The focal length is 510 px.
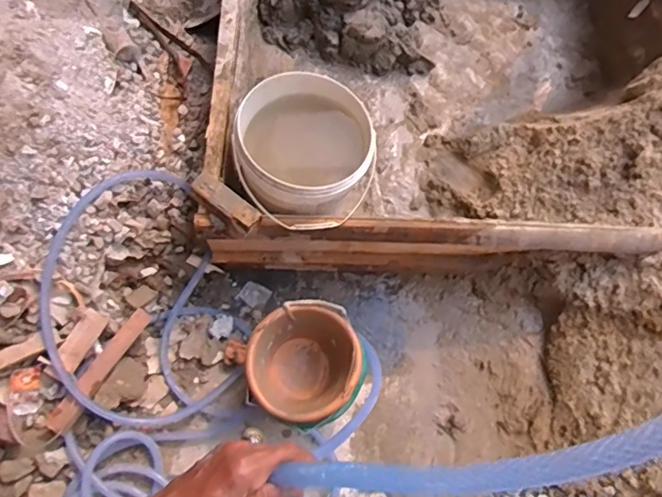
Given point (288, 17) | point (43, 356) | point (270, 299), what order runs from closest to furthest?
point (43, 356) → point (270, 299) → point (288, 17)

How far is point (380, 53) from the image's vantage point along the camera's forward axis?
153.7 centimetres

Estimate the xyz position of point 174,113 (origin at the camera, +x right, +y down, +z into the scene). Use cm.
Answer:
(-42.3, -36.5, 138.6)

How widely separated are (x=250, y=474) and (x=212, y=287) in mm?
976

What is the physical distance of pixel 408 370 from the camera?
133.0cm

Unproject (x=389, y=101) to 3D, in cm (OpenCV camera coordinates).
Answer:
(17.9, -44.4, 155.0)

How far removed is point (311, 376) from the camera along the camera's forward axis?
1262mm

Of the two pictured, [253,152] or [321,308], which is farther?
[253,152]

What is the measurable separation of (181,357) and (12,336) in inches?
14.75

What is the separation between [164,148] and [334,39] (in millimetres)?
612

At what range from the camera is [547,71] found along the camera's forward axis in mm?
1609

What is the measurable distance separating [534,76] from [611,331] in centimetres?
83.5

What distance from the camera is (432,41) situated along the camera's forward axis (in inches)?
63.84

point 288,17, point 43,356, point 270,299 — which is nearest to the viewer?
point 43,356

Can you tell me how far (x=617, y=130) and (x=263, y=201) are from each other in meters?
0.881

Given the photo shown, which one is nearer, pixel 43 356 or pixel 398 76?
pixel 43 356

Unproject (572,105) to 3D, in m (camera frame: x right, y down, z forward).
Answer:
(0.743, -0.438, 1.572)

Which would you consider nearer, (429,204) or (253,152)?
(253,152)

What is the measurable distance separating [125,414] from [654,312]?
1250 mm

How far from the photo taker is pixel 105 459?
117.6cm

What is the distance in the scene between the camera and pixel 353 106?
3.855 ft

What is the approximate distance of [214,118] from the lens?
3.816ft

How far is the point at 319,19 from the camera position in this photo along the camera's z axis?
153.0 cm
